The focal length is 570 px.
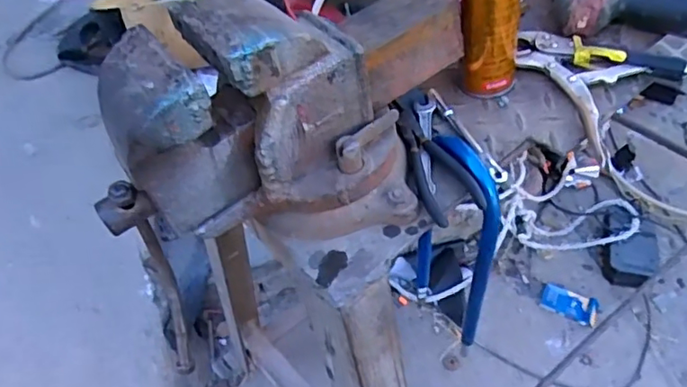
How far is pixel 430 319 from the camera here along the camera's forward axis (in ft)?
3.88

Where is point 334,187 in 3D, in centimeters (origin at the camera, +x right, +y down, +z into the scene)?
(-0.7, -0.5, 49.3)

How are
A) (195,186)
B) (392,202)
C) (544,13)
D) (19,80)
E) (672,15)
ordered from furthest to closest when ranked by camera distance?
1. (19,80)
2. (544,13)
3. (672,15)
4. (392,202)
5. (195,186)

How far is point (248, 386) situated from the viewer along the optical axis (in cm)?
112.7

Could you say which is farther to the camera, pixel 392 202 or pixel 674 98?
pixel 674 98

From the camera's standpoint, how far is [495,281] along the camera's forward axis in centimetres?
120.7

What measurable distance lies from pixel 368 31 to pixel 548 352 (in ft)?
2.75

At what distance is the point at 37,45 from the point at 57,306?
568 mm

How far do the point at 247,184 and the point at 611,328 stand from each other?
913mm

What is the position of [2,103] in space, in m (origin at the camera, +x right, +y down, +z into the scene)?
(-0.706, -0.187, 1.184)

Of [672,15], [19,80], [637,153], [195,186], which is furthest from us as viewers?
[637,153]

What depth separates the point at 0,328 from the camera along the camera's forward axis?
1055 mm

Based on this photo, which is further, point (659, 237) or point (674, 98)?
point (674, 98)

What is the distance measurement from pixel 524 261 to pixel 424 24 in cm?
84.3

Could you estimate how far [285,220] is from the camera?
52.3cm

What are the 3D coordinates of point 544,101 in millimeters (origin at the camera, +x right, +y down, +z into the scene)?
(204, -94, 582)

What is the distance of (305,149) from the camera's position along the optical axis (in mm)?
483

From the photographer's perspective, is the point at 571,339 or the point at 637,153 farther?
the point at 637,153

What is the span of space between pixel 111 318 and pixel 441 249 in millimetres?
666

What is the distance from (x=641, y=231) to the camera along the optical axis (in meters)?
1.18

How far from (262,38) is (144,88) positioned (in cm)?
8.7

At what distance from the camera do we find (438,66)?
0.55 metres

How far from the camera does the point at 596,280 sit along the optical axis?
117.2cm
